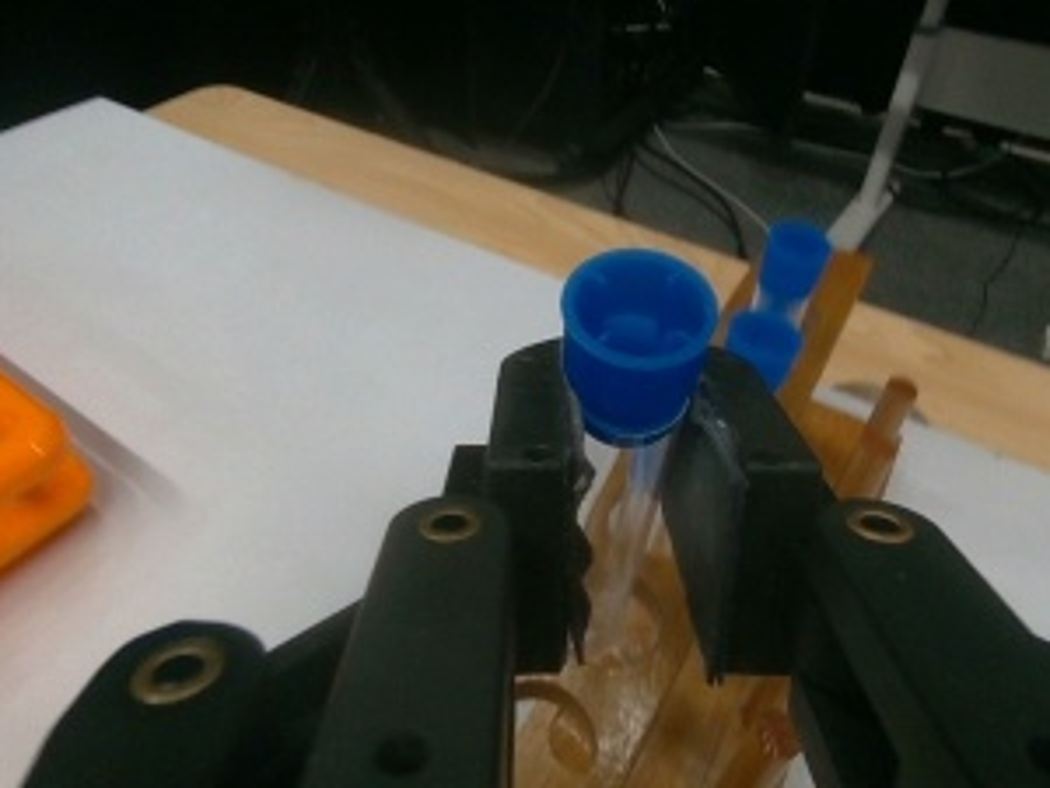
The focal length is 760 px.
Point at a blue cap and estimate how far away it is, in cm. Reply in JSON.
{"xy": [635, 295], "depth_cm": 7.6}
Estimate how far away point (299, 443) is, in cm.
30.5
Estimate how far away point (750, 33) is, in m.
1.719
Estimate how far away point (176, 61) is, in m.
1.288
